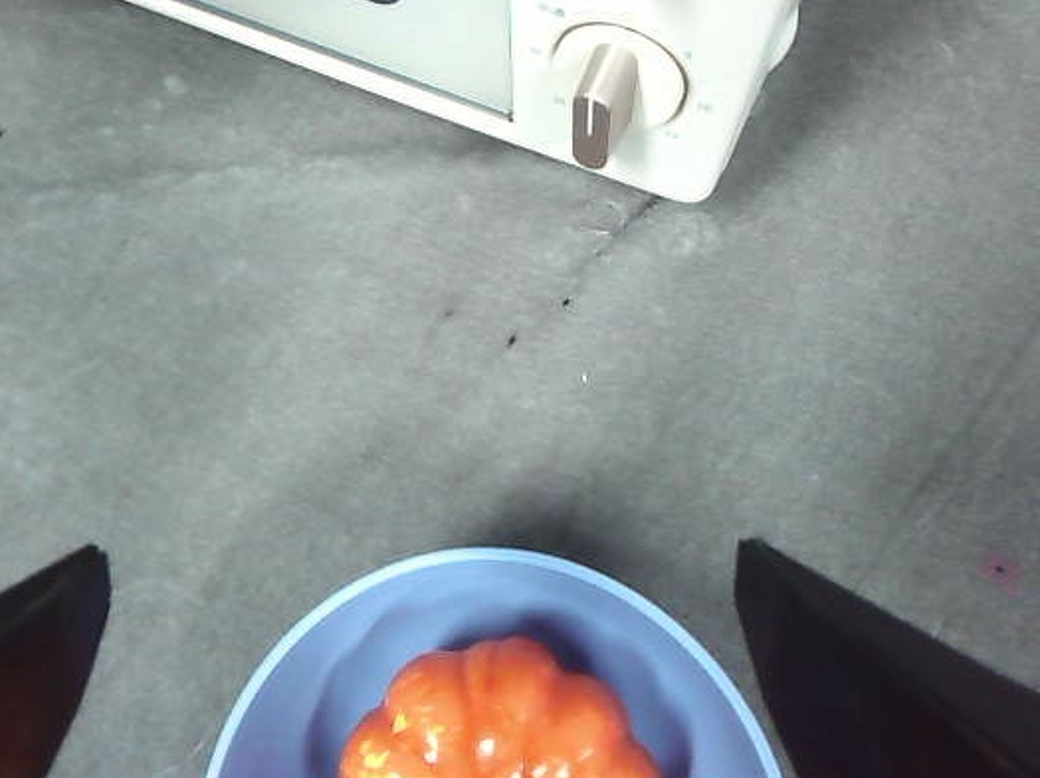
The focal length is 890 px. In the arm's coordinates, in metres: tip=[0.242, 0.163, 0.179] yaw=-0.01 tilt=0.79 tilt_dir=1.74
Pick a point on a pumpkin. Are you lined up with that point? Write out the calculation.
Pumpkin: at (496, 747)
Spot straight below the gripper: (495, 645)
Gap right in the picture ≈ 0.000 m
Gap up in the picture ≈ -0.022 m
Picture right, in the arm's axes = (cos(yaw), sin(yaw)) = (cos(-0.01), sin(-0.01)) = (1.000, -0.010)
Picture up, in the arm's axes = (-sin(yaw), cos(yaw)) = (0.010, 1.000)
Move = gap right × picture right + gap up × picture up = 0.000 × (1.000, -0.010) + (-0.022) × (0.010, 1.000) = (0.000, -0.022) m
New position = tip + move = (0.242, 0.163) + (0.000, -0.022) = (0.242, 0.141) m
Distance to move = √(0.000² + (-0.022)²) = 0.022 m
Lined up (within 0.02 m)? 0.022 ≥ 0.02, so no
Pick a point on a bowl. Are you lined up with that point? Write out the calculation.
Bowl: at (605, 608)
Spot straight below the gripper: (495, 645)
Gap right in the picture ≈ 0.027 m
Gap up in the picture ≈ 0.009 m
Picture right, in the arm's axes = (cos(yaw), sin(yaw)) = (cos(-0.01), sin(-0.01)) = (1.000, -0.010)
Picture up, in the arm's axes = (-sin(yaw), cos(yaw)) = (0.010, 1.000)
Move = gap right × picture right + gap up × picture up = 0.027 × (1.000, -0.010) + 0.009 × (0.010, 1.000) = (0.027, 0.009) m
New position = tip + move = (0.242, 0.163) + (0.027, 0.009) = (0.269, 0.172) m
Distance to move = √(0.027² + 0.009²) = 0.028 m
Lined up (within 0.02 m)? 0.028 ≥ 0.02, so no
